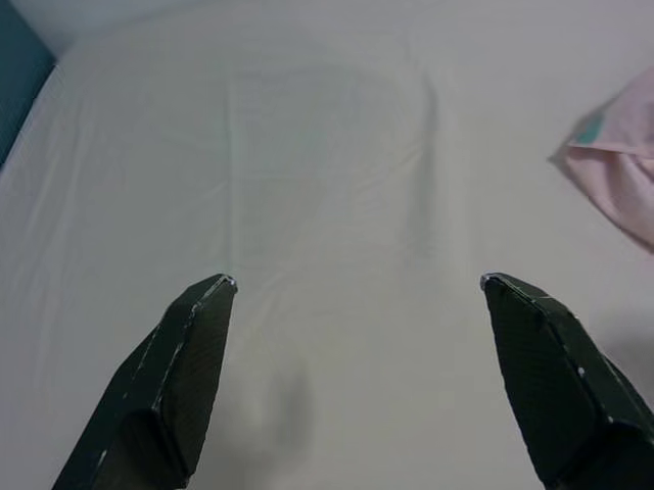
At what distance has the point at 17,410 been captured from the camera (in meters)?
0.409

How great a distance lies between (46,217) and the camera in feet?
1.824

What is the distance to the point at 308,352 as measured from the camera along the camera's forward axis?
347 millimetres

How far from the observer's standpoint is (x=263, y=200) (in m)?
0.454

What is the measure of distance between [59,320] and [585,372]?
51.9cm

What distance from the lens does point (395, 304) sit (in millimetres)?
358

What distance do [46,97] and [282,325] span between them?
0.669 m

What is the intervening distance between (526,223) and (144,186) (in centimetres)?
44.9

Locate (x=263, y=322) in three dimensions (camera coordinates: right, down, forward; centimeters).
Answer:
(-6.0, 6.3, 36.9)

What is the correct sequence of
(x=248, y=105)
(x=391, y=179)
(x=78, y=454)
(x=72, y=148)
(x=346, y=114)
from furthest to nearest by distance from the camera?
(x=72, y=148) > (x=248, y=105) > (x=346, y=114) > (x=391, y=179) > (x=78, y=454)

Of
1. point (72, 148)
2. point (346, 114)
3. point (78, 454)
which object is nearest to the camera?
point (78, 454)

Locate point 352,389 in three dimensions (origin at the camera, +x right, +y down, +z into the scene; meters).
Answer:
(0.016, 0.109, 0.326)

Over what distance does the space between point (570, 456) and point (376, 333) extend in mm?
278

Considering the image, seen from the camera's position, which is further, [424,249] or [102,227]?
[102,227]

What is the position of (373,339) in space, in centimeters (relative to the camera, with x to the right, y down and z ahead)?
(3.5, 7.4, 34.5)

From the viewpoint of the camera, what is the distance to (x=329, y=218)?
0.421 metres

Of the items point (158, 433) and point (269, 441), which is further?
point (269, 441)

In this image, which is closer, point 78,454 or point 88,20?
point 78,454

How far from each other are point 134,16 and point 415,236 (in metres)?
0.794

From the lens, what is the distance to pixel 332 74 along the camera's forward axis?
566mm

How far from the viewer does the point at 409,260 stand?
14.92 inches

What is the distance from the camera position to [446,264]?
0.370 m

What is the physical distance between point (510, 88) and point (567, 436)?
1.671 ft
